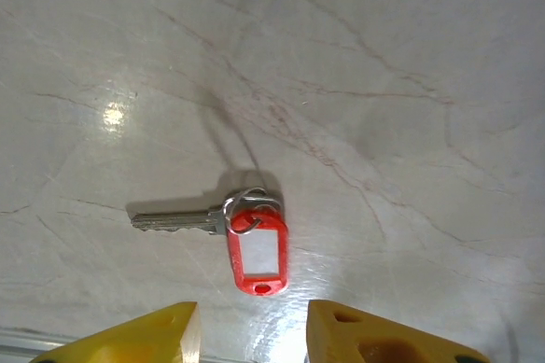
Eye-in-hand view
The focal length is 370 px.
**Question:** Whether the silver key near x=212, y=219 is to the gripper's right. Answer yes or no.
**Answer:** No

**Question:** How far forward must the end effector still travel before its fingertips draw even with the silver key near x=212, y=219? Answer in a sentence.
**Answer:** Moving straight along its axis, the tool tip reaches the level of the silver key near x=212, y=219 after 4.5 cm.

